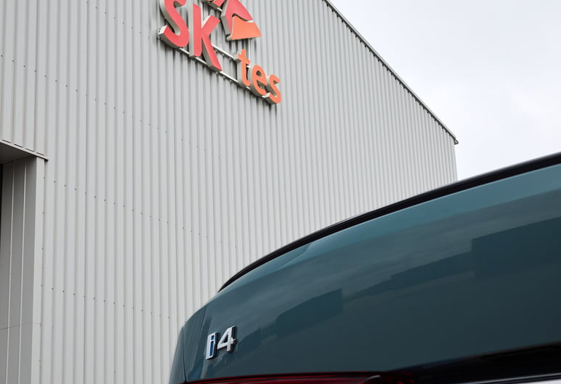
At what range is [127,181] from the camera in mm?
8976

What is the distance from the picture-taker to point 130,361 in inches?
332

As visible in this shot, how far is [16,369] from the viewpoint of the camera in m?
7.46

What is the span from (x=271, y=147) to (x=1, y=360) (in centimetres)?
529

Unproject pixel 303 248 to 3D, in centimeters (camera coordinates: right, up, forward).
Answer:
(4, -9, 136)

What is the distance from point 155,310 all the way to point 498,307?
26.8ft

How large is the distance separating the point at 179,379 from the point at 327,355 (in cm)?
33

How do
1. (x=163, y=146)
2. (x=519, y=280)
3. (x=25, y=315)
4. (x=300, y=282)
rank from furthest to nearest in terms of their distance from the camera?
1. (x=163, y=146)
2. (x=25, y=315)
3. (x=300, y=282)
4. (x=519, y=280)

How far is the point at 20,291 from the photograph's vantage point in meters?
7.69

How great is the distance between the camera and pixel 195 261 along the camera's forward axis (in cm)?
974

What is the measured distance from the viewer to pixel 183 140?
33.0ft

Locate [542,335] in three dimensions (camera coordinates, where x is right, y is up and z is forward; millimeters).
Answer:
(316, -173, 1000)

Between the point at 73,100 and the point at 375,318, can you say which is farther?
the point at 73,100

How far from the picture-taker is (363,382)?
1.15m

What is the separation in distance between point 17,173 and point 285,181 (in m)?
4.65

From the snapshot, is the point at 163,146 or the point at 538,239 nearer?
the point at 538,239

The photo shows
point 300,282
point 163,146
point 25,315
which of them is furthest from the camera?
point 163,146

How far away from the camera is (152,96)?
31.8ft

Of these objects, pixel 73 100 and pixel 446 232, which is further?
pixel 73 100

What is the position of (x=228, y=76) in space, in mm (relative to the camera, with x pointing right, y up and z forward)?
(-680, 1515, 11109)

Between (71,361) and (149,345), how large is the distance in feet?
3.59

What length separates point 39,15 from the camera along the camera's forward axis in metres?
8.33

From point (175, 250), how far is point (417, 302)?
846cm
